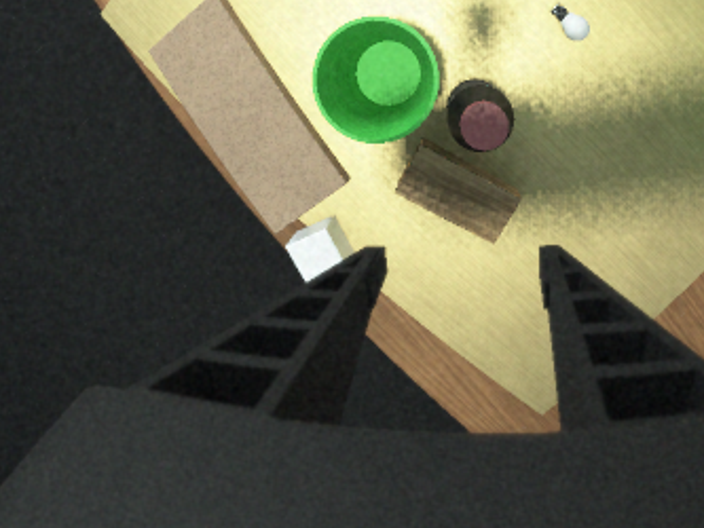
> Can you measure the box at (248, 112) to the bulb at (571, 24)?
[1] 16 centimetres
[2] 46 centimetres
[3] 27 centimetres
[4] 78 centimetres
[3]
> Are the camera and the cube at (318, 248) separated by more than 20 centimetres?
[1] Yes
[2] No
[1]
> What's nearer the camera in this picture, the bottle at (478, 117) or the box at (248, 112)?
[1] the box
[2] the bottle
[2]
